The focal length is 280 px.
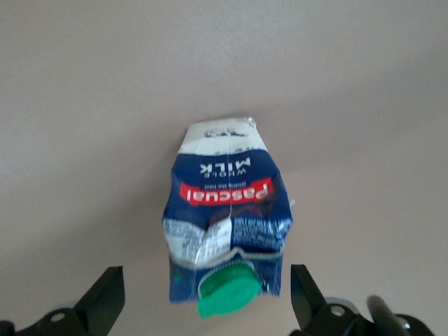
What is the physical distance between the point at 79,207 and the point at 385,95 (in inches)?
15.27

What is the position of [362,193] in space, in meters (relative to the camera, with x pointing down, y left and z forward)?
(0.033, -0.179, 0.363)

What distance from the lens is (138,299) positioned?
38.2cm

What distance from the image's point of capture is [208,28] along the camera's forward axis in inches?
11.74

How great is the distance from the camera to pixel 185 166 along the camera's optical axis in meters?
0.20

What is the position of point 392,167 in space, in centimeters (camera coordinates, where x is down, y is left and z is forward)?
(0.0, -21.4, 35.6)

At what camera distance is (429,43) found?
0.32 metres

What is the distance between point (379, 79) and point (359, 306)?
1.050ft

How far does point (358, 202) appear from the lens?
1.202ft

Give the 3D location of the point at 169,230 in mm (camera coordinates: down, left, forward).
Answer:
(30, 26, 135)

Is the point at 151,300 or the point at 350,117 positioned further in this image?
the point at 151,300

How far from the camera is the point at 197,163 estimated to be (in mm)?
206

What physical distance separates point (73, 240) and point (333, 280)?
0.35m

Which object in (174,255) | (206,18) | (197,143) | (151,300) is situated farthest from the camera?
(151,300)

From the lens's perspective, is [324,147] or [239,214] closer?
[239,214]

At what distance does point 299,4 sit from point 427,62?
0.542ft

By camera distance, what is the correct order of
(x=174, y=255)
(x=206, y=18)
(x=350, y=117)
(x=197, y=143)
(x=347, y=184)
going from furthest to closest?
1. (x=347, y=184)
2. (x=350, y=117)
3. (x=206, y=18)
4. (x=197, y=143)
5. (x=174, y=255)

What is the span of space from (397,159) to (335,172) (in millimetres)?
81

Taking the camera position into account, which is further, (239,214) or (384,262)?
(384,262)

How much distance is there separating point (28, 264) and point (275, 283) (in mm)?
344

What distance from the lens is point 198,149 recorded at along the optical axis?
0.745 ft

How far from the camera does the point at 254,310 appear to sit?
0.40 meters

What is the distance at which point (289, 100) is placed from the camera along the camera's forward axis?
12.79 inches
